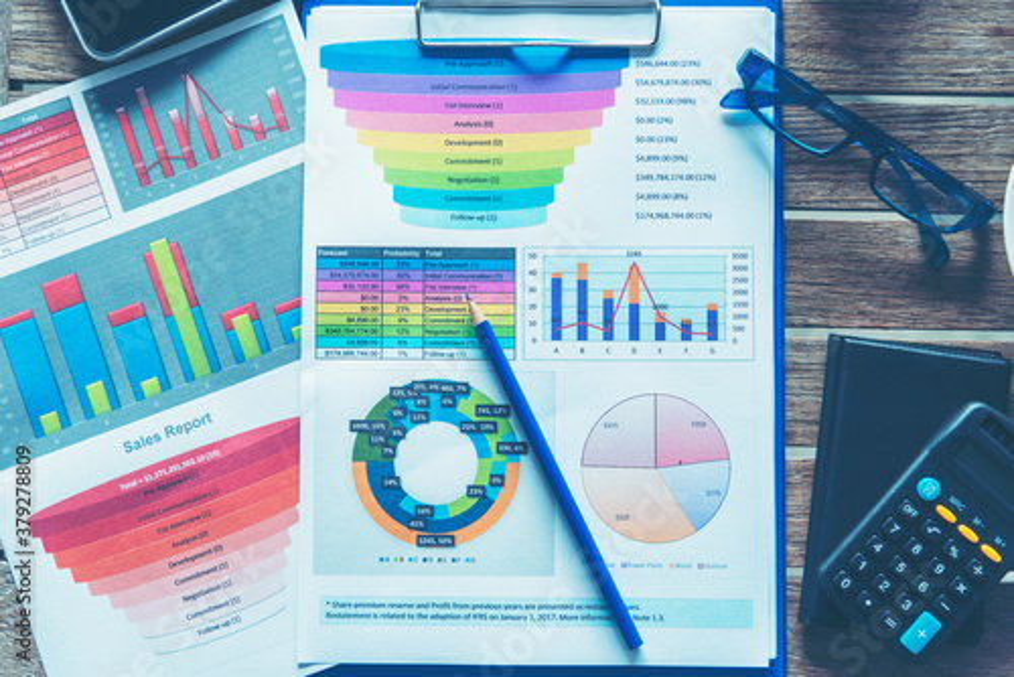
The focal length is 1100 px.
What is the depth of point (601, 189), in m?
0.500
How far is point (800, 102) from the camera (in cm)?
49.3
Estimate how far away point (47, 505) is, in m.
0.501
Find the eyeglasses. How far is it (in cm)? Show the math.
Location: (850, 128)
Endpoints: (737, 67), (978, 226)
Apparent size = sqrt((978 - 737)**2 + (226 - 67)**2) = 289 px
Physical size ~ 13.0 cm
Depth = focal length * physical size / apparent size = 1100 * 13.0 / 289 = 49.5 cm
